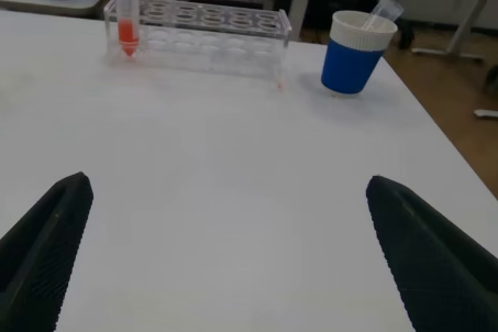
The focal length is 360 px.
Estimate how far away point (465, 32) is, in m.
2.559
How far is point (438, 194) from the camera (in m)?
0.359
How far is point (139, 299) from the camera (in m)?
0.246
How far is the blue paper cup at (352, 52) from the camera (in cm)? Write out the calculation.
Real span: about 6.3 cm
Endpoints: (328, 48), (378, 58)
Span in pixels = sqrt((378 - 328)^2 + (58 - 48)^2) = 51 px
Depth = focal length * real span / span in pixels = 360 * 6.3 / 51 = 44.5 cm
